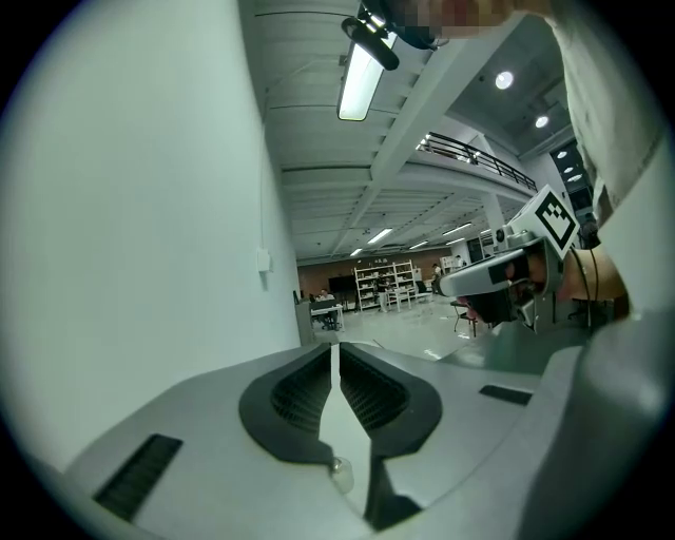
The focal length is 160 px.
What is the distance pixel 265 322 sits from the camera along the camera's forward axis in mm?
560

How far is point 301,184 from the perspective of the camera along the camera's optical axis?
5.486ft

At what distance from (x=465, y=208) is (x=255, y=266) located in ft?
15.986

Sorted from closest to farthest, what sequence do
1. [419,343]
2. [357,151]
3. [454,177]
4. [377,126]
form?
[377,126] < [357,151] < [454,177] < [419,343]

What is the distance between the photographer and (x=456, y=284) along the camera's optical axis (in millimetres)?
147

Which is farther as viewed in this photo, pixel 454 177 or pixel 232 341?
pixel 454 177

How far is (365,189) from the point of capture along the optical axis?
2.277 m

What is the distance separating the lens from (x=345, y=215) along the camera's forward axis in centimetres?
317.2

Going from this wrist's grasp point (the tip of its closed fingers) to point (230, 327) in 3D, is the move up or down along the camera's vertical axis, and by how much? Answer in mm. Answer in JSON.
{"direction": "down", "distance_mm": 77}

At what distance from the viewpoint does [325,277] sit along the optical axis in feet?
15.822

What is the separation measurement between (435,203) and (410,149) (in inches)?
91.13

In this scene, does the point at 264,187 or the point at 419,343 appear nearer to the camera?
the point at 264,187

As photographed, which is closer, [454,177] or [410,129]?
[410,129]

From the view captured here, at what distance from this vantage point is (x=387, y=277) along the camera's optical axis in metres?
4.974

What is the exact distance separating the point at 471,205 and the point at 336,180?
3.780m

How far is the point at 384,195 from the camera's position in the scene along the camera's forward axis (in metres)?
2.579

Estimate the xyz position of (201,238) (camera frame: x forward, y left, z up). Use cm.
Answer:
(24.0, 24.8, 5.6)

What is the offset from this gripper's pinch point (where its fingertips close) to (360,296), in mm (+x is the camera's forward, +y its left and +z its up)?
(4856, -758, -827)

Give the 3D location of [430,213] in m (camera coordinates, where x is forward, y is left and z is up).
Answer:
(3.326, -2.245, 1.324)

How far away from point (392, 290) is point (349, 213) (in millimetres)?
3032

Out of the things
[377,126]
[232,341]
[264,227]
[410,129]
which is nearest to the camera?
[232,341]

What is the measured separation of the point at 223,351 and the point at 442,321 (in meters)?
4.465

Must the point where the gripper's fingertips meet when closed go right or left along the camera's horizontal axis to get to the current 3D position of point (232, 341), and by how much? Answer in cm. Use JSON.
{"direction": "left", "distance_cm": 23.9}

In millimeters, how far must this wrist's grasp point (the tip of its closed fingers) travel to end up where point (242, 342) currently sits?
363

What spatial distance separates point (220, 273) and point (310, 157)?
1707 mm

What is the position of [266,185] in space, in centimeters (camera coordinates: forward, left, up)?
(81.3, 40.3, 48.8)

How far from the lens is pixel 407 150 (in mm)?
1270
